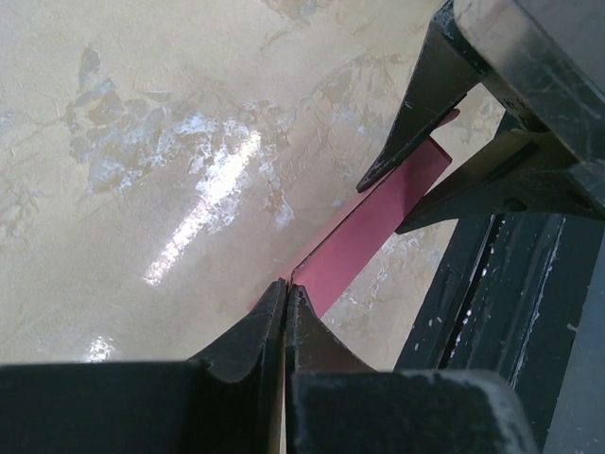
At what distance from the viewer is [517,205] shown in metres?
0.138

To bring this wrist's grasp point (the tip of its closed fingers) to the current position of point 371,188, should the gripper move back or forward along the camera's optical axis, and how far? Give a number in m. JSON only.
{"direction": "forward", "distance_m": 0.040}

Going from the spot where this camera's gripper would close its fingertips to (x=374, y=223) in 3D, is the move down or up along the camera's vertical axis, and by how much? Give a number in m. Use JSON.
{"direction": "up", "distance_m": 0.028}

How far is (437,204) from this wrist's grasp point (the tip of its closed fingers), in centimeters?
7.9

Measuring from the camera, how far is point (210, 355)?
7.8 cm

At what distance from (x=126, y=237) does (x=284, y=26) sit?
232 mm

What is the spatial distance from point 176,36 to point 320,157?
0.156m

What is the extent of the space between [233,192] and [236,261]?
0.055 meters

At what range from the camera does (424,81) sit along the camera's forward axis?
0.418ft

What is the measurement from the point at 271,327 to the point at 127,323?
0.645ft

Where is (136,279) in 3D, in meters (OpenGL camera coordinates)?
(-0.121, -0.035, -0.258)

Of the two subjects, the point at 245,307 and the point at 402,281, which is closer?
the point at 245,307

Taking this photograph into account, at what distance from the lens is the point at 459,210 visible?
16.2 cm

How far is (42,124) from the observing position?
26.1 centimetres

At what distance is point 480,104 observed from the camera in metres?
0.384

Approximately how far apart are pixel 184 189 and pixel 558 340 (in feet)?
1.171

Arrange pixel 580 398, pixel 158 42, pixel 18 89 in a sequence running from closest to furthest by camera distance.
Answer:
pixel 18 89, pixel 158 42, pixel 580 398

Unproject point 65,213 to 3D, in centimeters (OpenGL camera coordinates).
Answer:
(-16.9, 1.2, -25.4)

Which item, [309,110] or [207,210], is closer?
[207,210]

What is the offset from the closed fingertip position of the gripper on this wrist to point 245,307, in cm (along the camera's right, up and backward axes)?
(-3.9, -3.4, -12.7)

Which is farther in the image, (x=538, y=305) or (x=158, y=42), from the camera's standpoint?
(x=538, y=305)

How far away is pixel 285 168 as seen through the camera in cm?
30.7

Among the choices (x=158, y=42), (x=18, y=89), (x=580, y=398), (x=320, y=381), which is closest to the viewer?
(x=320, y=381)

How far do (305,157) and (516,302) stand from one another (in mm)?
235

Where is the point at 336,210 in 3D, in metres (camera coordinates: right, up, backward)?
(0.023, 0.016, -0.311)

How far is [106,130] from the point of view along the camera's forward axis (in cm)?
27.2

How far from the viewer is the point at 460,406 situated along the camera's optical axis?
0.102ft
